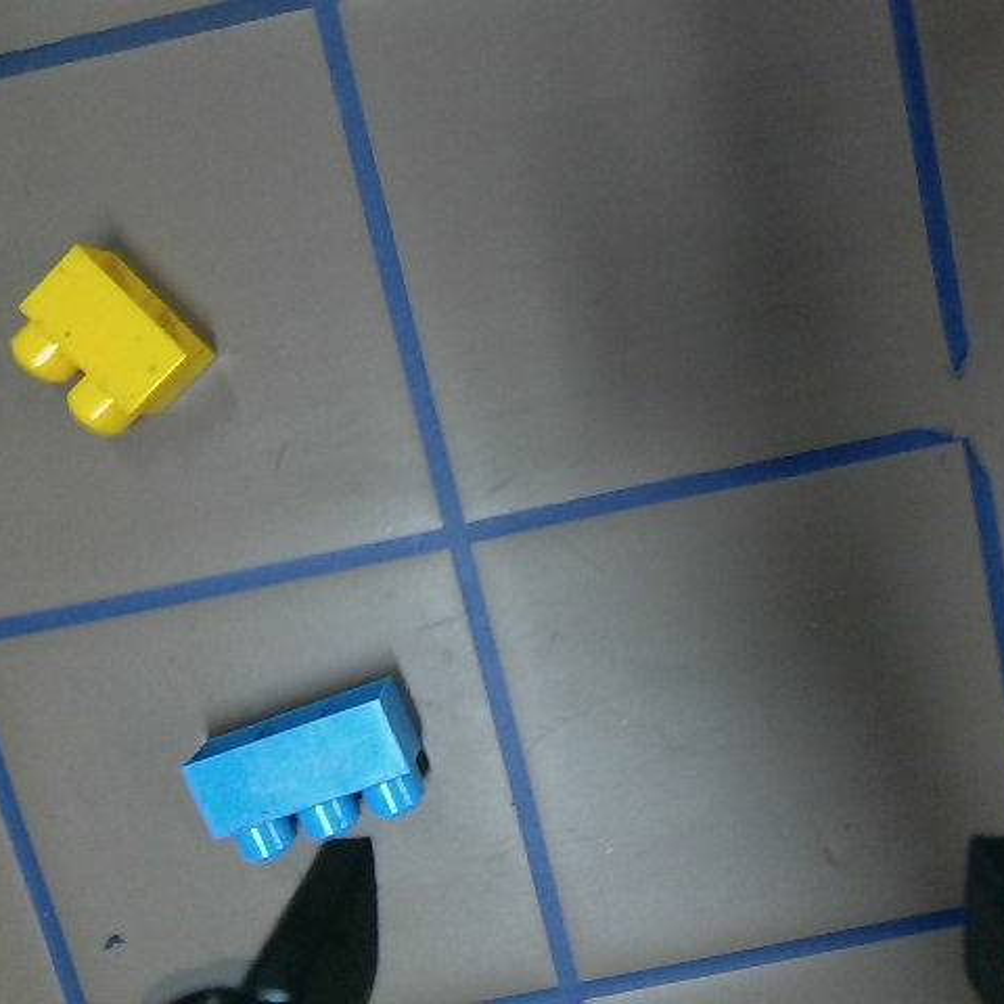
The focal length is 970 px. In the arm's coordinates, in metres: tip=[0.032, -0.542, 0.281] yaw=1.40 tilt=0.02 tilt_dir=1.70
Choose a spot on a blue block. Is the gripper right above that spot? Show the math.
Blue block: at (268, 779)
Spot straight below the gripper: (620, 564)
Error right in the picture ≈ -0.158 m
Error up in the picture ≈ -0.088 m
Picture right, in the arm's axes = (cos(yaw), sin(yaw)) = (cos(1.40), sin(1.40)) = (0.170, 0.985)
Picture up, in the arm's axes = (-sin(yaw), cos(yaw)) = (-0.985, 0.170)
Move = error right × picture right + error up × picture up = -0.158 × (0.170, 0.985) + (-0.088) × (-0.985, 0.170) = (0.060, -0.171) m
Target = tip + move = (0.032, -0.542) + (0.060, -0.171) = (0.092, -0.713) m
Distance to move = √(0.060² + (-0.171)²) = 0.181 m
Lined up (within 0.02 m)? 0.181 ≥ 0.02, so no
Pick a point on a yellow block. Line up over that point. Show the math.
Yellow block: at (101, 325)
Spot straight below the gripper: (620, 564)
Error right in the picture ≈ -0.212 m
Error up in the picture ≈ 0.110 m
Picture right, in the arm's axes = (cos(yaw), sin(yaw)) = (cos(1.40), sin(1.40)) = (0.170, 0.985)
Picture up, in the arm's axes = (-sin(yaw), cos(yaw)) = (-0.985, 0.170)
Move = error right × picture right + error up × picture up = -0.212 × (0.170, 0.985) + 0.110 × (-0.985, 0.170) = (-0.144, -0.190) m
Target = tip + move = (0.032, -0.542) + (-0.144, -0.190) = (-0.112, -0.732) m
Distance to move = √((-0.144)² + (-0.190)²) = 0.238 m
Lined up already (within 0.02 m)? 0.238 ≥ 0.02, so no
